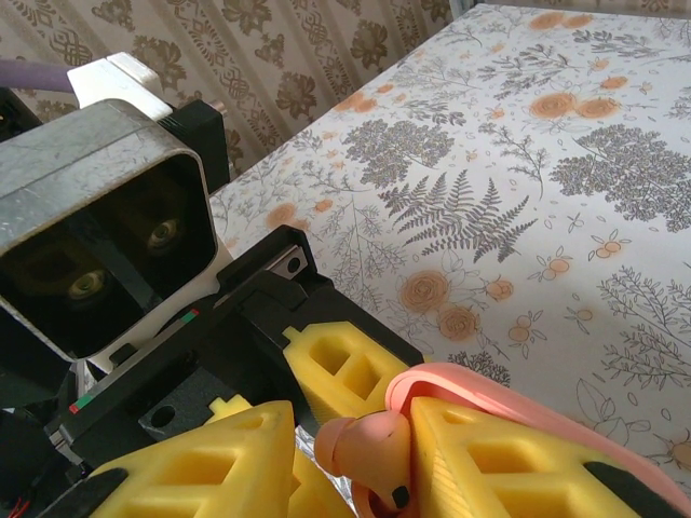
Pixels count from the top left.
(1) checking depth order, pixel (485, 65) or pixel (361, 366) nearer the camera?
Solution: pixel (361, 366)
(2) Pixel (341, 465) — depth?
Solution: ~8.8 centimeters
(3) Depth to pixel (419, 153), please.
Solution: ~45.1 centimeters
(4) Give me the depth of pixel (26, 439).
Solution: ~35.0 centimeters
